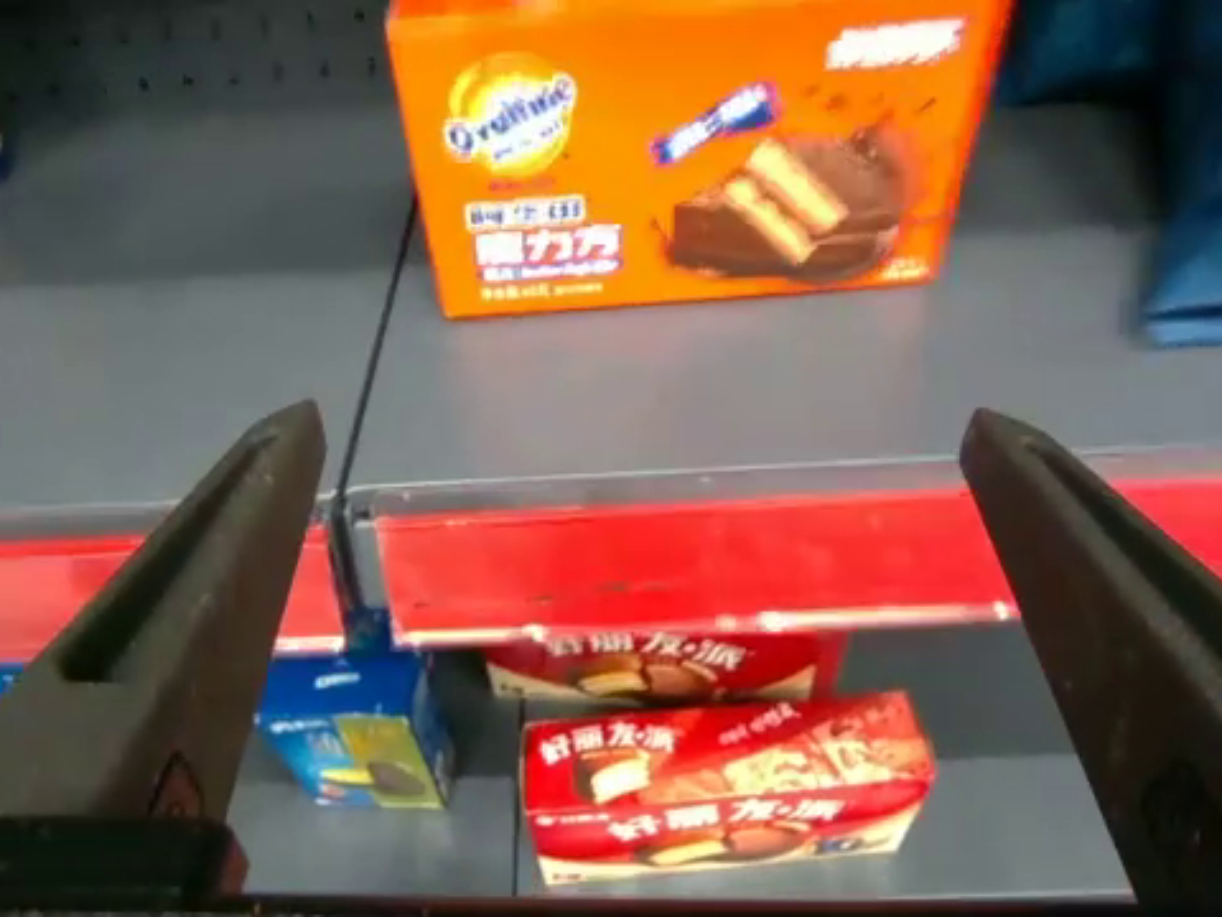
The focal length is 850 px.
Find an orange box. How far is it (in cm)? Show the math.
Pixel: (686, 149)
Opposite edges: (413, 159), (966, 159)
Size in the image = 966 - 413 = 553 px
Real size ~ 18.7 cm
Depth = focal length * real size / size in the image = 850 * 18.7 / 553 = 28.7 cm
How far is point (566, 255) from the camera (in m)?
0.308
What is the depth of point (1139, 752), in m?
0.083
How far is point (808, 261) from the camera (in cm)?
31.5
